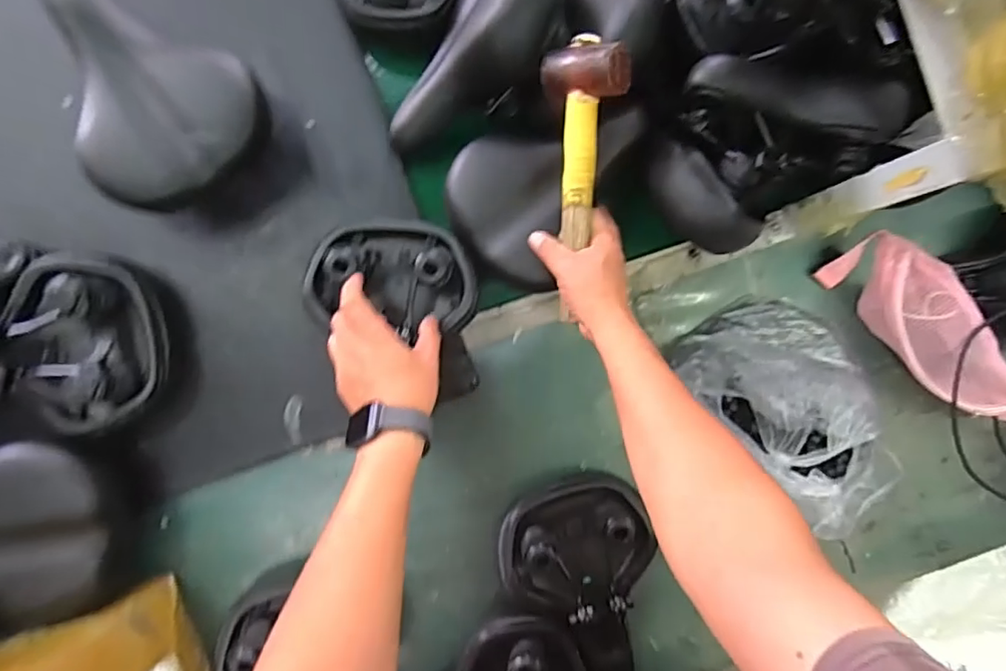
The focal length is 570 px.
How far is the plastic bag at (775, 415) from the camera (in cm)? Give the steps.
Endpoints: (718, 312), (881, 500)
Physical span ≈ 30.3 cm
Span in the image = √((881 − 718)² + (500 − 312)²) = 249 px
Distance from the camera = focal length × physical span ÷ span in the image = 570 × 30.3 ÷ 249 = 69.4 cm
